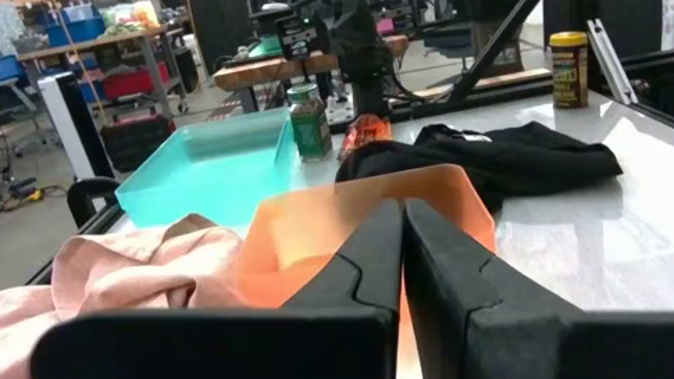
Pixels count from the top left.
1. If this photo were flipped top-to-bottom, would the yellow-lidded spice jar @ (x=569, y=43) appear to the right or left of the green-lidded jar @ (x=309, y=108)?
Right
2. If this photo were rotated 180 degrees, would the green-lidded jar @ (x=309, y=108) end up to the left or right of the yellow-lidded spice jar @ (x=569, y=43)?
Right
